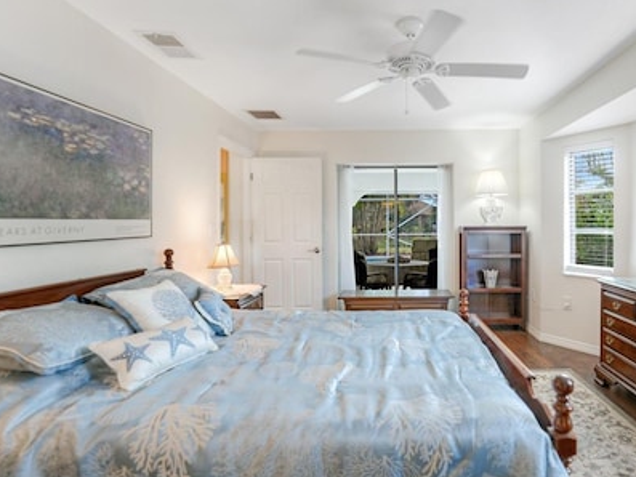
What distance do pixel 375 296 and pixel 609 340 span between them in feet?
8.08

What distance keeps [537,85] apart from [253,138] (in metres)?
3.42

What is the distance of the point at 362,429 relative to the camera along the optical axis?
1339 mm

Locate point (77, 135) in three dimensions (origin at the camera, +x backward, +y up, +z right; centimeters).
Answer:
(-252, 59, -130)

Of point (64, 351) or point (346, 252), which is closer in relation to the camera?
point (64, 351)

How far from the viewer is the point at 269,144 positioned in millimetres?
5404

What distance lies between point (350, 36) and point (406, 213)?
3.09m

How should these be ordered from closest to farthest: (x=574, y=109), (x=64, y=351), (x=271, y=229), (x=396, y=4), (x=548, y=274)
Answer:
1. (x=64, y=351)
2. (x=396, y=4)
3. (x=574, y=109)
4. (x=548, y=274)
5. (x=271, y=229)

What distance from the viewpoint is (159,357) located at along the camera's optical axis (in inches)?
75.2

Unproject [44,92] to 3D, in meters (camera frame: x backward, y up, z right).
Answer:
(-2.32, 0.76, -1.35)

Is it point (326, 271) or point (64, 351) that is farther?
point (326, 271)

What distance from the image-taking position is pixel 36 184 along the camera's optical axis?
7.53ft

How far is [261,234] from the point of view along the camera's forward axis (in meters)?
5.21

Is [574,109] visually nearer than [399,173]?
Yes

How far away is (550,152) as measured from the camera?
4.06 metres

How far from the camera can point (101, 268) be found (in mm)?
2736

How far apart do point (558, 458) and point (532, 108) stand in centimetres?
373

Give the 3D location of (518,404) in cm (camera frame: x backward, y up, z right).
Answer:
(-136, -62, 76)

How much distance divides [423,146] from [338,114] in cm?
130

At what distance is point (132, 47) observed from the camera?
9.82 ft

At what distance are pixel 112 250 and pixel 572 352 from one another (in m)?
4.21

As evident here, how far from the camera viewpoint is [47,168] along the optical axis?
7.68 ft

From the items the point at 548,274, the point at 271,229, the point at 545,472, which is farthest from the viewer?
the point at 271,229
